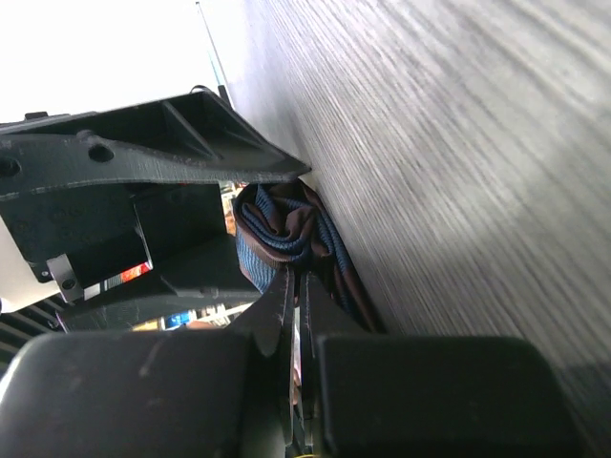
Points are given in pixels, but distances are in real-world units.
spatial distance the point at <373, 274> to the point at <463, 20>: 7 centimeters
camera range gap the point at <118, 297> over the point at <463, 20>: 14 centimeters
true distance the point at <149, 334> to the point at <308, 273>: 10 centimeters
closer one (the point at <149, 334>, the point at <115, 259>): the point at <149, 334>
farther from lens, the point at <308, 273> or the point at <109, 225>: the point at <109, 225>
